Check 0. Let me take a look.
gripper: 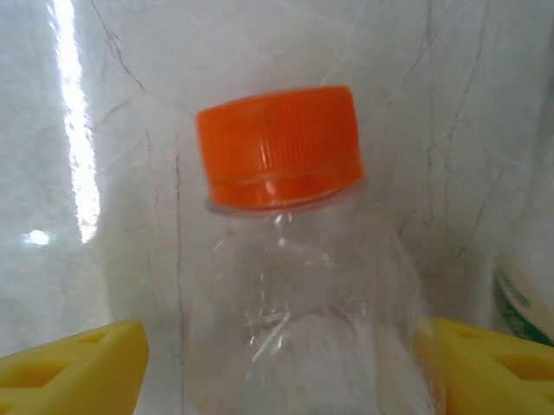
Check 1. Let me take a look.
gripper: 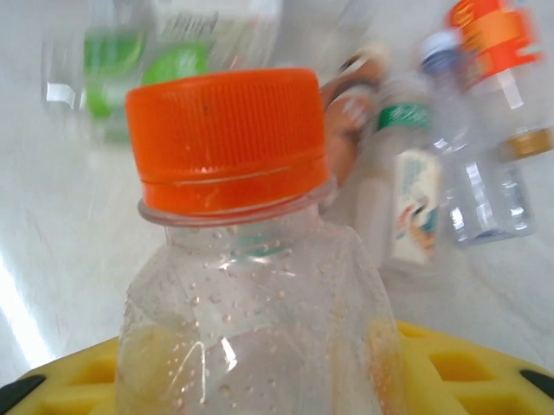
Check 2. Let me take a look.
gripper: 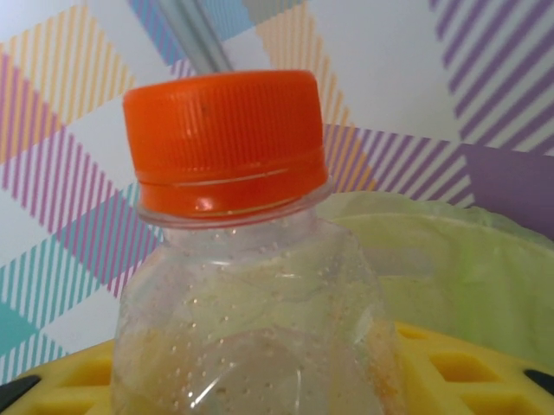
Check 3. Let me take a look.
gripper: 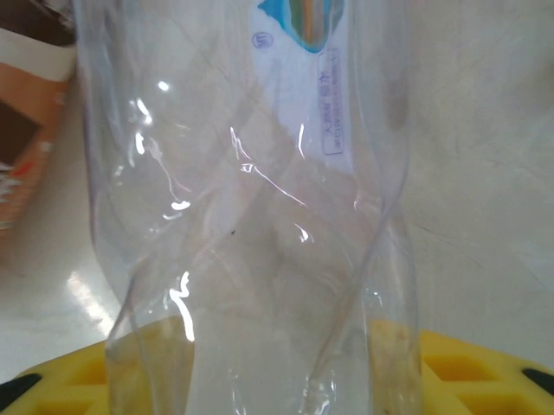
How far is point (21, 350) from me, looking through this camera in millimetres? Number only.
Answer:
140
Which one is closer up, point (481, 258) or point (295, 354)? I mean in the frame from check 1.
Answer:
point (295, 354)
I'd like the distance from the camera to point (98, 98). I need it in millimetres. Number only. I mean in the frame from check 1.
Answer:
198
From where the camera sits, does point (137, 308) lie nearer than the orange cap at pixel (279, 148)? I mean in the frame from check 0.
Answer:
No.
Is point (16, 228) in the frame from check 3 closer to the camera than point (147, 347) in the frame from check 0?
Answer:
No.
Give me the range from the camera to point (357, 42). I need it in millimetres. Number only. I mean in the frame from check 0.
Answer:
85
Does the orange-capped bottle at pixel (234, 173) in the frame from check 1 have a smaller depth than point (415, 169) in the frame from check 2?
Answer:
Yes.
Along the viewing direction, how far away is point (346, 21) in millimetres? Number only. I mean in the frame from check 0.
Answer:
83
